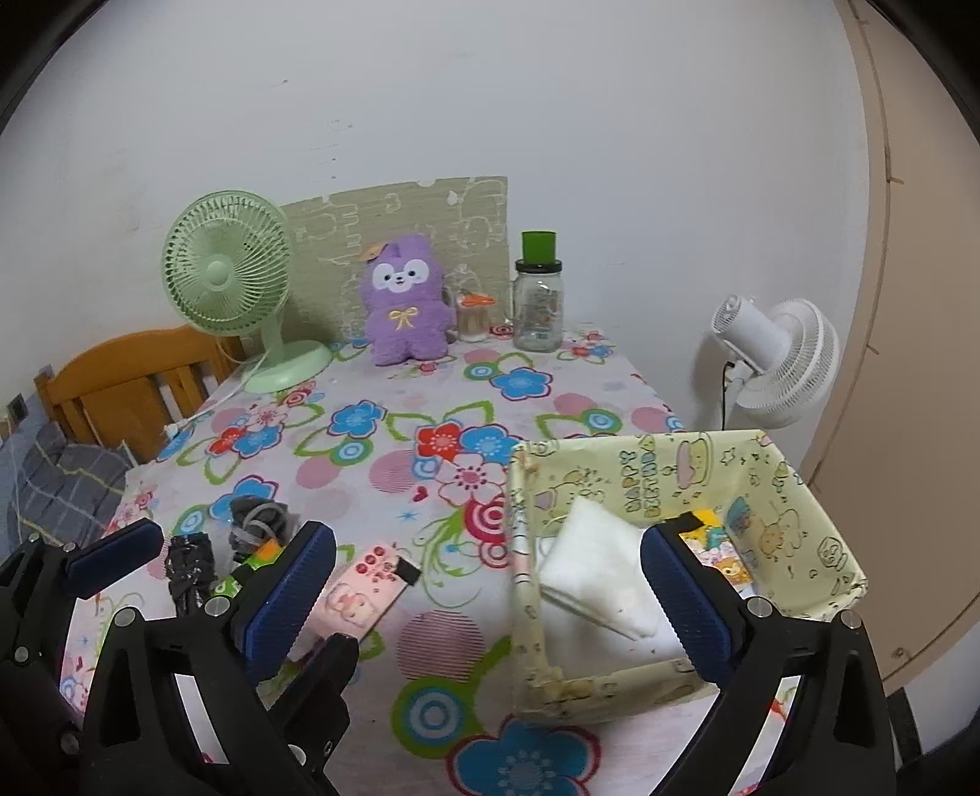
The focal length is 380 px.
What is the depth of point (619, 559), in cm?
21.7
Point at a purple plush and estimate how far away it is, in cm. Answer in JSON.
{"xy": [403, 307], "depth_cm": 55.1}
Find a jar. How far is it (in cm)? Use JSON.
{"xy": [536, 307], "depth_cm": 55.2}
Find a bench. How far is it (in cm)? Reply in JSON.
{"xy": [399, 393], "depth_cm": 50.0}
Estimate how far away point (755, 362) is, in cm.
60.4
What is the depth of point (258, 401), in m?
0.510
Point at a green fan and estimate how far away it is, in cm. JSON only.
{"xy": [226, 273], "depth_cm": 38.4}
